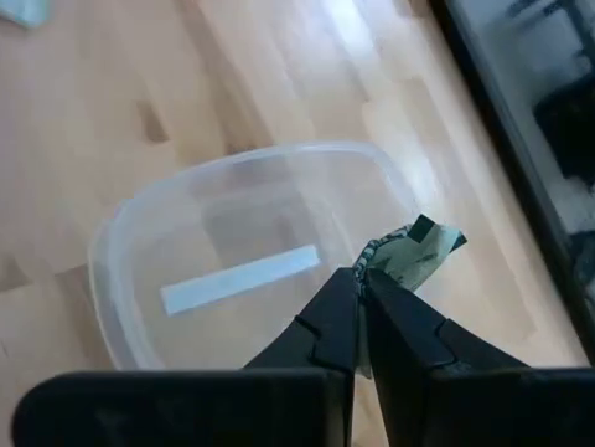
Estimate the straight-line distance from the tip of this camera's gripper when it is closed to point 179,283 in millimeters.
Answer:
100

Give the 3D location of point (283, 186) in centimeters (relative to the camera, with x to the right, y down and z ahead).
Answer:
(-0.7, -2.0, 22.1)

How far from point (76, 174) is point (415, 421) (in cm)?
16.3

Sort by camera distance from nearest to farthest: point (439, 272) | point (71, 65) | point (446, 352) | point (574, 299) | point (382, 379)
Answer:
point (446, 352) → point (382, 379) → point (71, 65) → point (439, 272) → point (574, 299)

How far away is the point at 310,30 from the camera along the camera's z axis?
0.267 m

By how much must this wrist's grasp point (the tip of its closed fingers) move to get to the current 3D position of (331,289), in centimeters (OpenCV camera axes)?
(-1.2, -0.3, -1.8)

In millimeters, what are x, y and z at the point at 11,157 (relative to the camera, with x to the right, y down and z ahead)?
(-109, -26, 163)

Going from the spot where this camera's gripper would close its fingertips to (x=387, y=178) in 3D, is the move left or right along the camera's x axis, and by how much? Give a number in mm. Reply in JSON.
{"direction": "right", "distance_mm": 41}

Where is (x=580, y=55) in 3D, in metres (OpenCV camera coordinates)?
(2.089, -1.240, 2.786)

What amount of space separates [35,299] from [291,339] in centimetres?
12.8

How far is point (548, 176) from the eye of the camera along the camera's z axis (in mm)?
2056

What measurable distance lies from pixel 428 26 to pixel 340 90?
144 mm

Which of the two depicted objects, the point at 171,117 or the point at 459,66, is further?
the point at 459,66

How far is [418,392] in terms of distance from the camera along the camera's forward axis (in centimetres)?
6.2

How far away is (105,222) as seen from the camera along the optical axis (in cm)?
17.3

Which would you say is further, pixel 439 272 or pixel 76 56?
pixel 439 272

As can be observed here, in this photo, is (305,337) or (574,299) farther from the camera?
(574,299)

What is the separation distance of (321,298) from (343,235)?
0.489ft

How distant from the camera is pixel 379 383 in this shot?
0.282 feet

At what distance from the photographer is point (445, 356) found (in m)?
0.060

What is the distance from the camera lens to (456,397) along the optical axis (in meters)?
0.048

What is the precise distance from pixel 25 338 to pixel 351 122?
0.666 ft

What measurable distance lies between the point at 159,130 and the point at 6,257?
8.1 cm

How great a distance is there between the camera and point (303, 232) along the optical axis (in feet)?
0.718

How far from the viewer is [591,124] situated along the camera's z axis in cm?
196.0

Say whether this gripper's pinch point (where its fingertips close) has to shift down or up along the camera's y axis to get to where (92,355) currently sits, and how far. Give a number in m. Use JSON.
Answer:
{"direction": "down", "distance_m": 0.032}

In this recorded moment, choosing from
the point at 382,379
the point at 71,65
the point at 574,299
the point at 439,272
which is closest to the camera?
the point at 382,379
